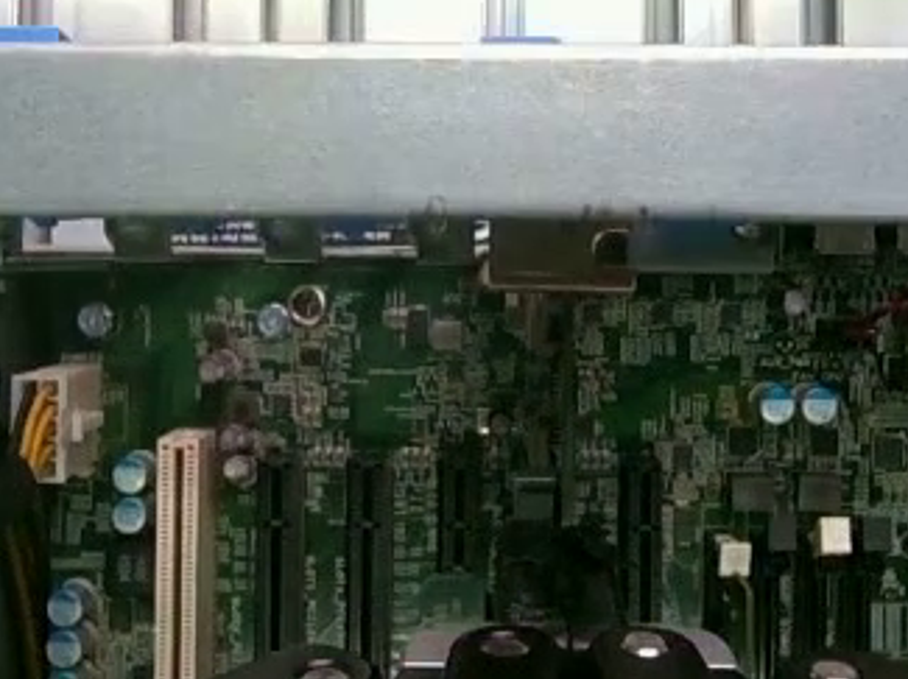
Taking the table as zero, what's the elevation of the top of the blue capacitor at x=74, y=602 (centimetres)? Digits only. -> 2.9
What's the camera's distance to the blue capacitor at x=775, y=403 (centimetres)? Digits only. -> 24.5
